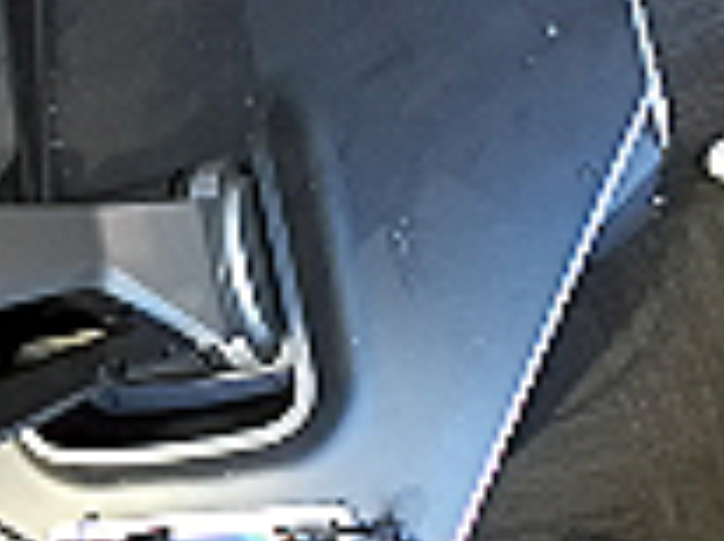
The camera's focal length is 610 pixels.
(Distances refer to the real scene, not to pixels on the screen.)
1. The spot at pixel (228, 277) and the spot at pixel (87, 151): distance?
8.3 inches
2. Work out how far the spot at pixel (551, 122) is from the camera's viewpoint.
14.6 inches
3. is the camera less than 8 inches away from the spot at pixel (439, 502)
no
